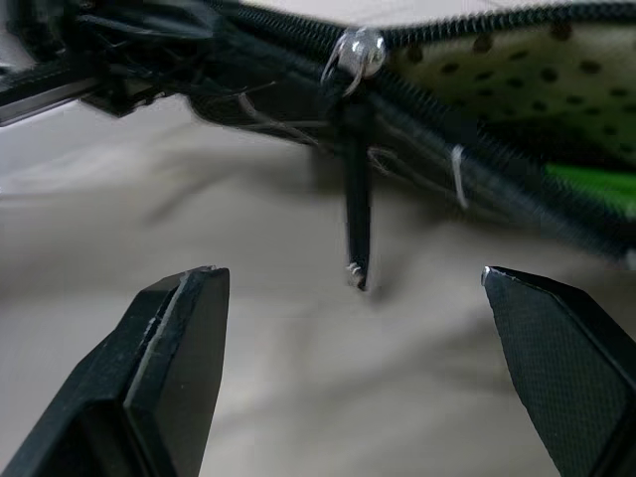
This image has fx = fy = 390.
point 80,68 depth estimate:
14 centimeters
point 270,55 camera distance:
10 centimeters
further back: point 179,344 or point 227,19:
Point 227,19
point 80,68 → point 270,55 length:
8 centimeters
